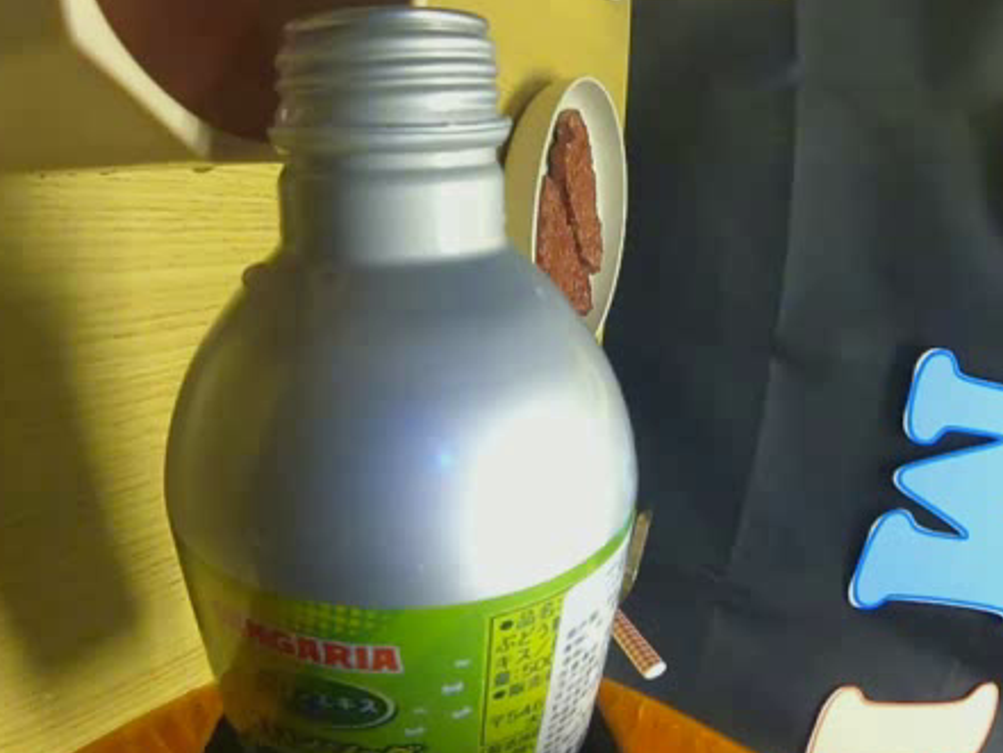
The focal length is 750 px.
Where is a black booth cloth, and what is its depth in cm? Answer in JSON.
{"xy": [863, 299], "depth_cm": 65.9}
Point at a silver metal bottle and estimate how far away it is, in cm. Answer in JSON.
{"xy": [401, 453], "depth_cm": 7.6}
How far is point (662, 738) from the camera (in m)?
0.114
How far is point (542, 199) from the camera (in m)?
0.460
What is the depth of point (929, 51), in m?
0.564
